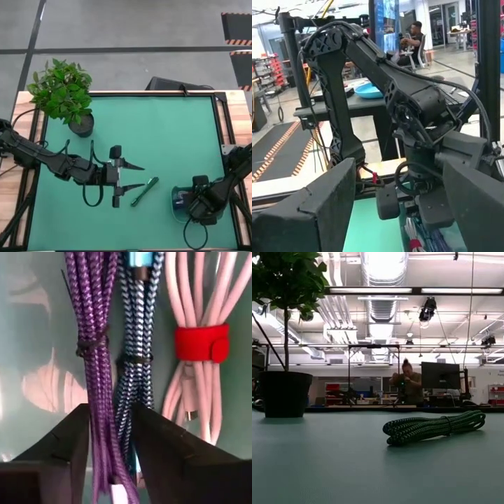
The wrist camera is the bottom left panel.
- What's the planar correction from the current tool axis to the red strap at (202, 342)?
a) right by 31mm; up by 37mm b) left by 31mm; down by 37mm c) right by 31mm; down by 37mm d) left by 31mm; up by 37mm
- a
